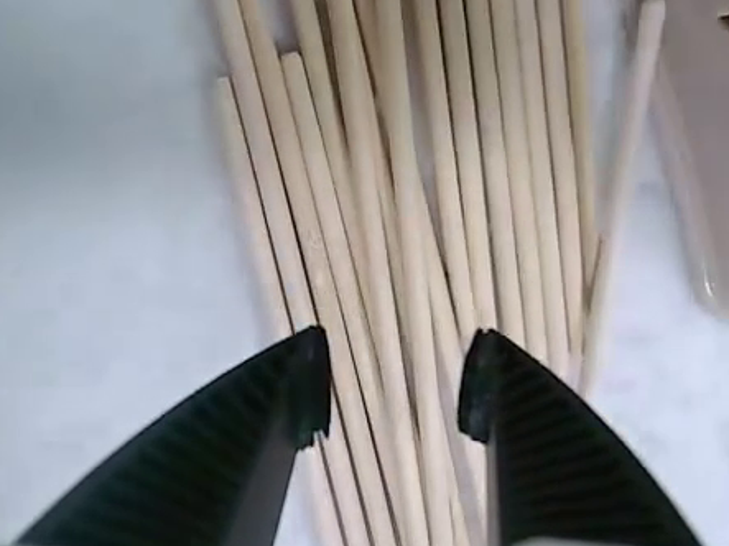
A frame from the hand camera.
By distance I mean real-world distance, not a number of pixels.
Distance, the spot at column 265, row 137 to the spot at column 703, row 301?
14 centimeters
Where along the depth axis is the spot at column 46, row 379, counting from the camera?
18 centimeters
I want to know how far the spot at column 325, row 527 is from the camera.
20 centimeters
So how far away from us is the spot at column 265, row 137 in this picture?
18 centimeters
